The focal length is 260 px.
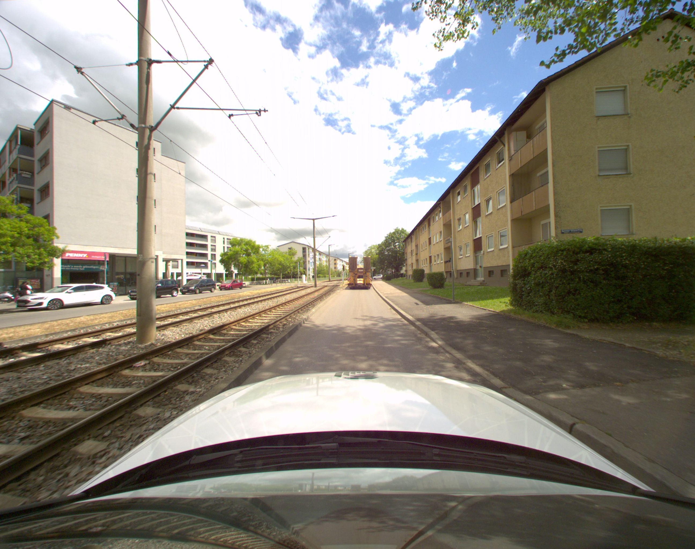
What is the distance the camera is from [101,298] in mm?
17657

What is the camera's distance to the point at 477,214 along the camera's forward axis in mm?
21763

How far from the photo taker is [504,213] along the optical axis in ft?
56.6

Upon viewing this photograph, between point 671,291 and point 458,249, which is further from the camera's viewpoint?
point 458,249

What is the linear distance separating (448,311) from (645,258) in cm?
486

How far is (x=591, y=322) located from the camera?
19.9 ft

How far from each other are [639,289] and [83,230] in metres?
35.2

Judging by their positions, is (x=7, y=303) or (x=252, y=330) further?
(x=7, y=303)

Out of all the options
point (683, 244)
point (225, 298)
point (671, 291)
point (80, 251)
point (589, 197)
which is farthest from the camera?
point (80, 251)

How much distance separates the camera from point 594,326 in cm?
579

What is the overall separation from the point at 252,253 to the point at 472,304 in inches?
1820

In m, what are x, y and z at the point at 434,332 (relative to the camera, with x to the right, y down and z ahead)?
(1.98, 1.40, 6.24)

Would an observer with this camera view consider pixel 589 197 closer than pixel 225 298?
Yes

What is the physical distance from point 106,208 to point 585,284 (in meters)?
34.7

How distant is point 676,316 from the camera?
5995 mm

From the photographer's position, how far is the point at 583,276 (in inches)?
243

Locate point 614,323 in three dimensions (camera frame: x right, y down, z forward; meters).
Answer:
(5.91, 1.13, 5.87)

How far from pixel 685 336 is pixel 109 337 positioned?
13037 mm

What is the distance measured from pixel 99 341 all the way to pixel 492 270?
21.5 metres

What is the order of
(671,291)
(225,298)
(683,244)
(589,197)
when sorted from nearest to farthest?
(671,291), (683,244), (589,197), (225,298)

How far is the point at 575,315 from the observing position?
20.4 feet

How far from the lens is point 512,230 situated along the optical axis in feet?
52.4

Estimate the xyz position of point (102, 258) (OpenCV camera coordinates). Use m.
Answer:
(-23.19, -1.33, 24.14)
